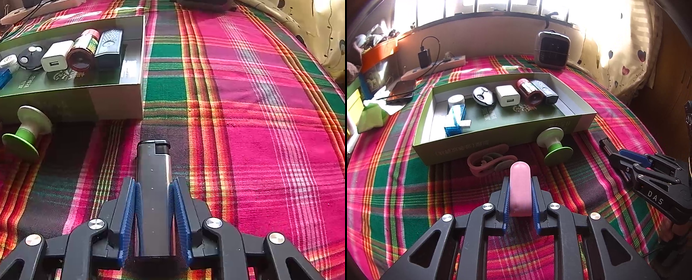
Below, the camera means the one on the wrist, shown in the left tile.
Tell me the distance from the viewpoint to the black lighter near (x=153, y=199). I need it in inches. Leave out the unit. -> 4.5
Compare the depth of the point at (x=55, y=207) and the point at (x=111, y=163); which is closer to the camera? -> point at (x=55, y=207)
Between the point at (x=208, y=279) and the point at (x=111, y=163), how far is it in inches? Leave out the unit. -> 3.9
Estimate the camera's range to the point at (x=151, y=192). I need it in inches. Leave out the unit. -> 4.6
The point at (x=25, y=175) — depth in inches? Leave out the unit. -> 5.0
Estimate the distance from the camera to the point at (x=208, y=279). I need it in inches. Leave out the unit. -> 3.8
